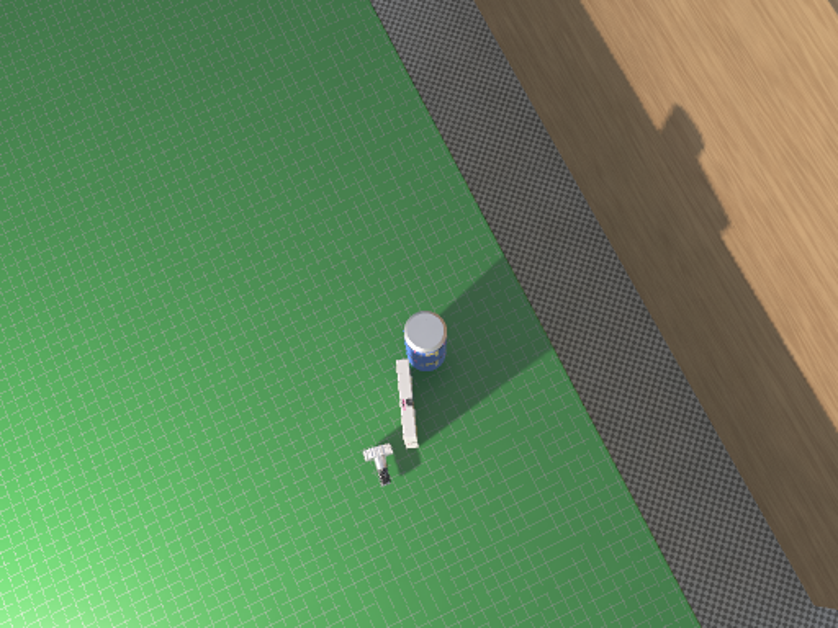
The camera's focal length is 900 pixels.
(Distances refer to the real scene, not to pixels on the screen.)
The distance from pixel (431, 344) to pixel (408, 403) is 7.7 cm.
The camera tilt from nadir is 14 degrees.
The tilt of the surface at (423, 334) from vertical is 90 degrees.
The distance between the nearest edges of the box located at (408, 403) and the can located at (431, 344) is 1.2 cm.
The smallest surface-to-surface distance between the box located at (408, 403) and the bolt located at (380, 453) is 1.8 cm.
